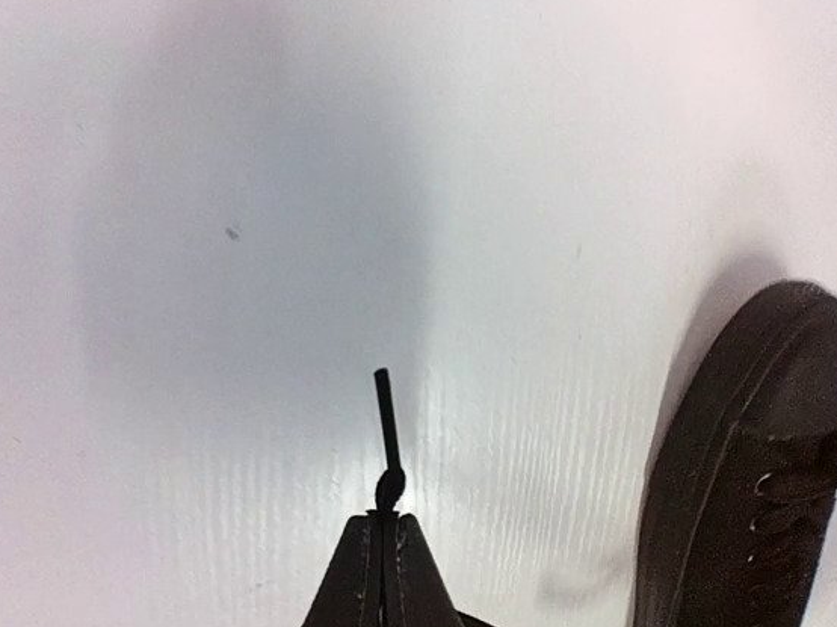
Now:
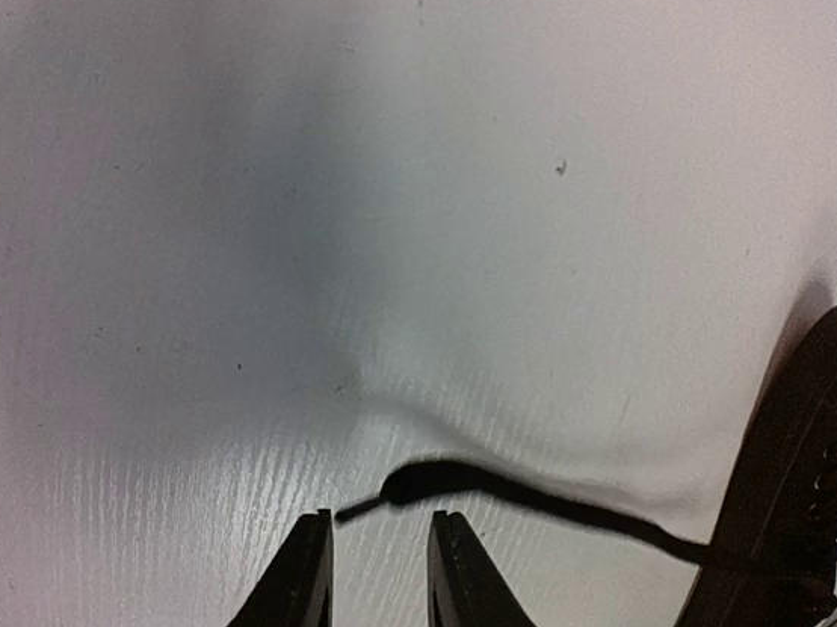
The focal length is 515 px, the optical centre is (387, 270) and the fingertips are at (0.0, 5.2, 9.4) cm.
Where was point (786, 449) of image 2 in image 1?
[691, 489]
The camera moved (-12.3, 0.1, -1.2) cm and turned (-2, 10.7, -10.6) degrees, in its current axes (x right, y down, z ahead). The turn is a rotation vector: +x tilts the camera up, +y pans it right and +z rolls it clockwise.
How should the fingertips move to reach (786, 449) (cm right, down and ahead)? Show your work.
Match in image 1: (691, 489)
Lens distortion: too large to triangulate
Depth: about 17.6 cm
Right of the camera: about 18.2 cm
Down from the camera: about 8.2 cm
Offset = (right, down, depth) - fingertips = (18.2, 8.2, 17.6) - (0.0, 5.2, 9.4) = (18.2, 3.0, 8.2) cm
Between the fingers? no
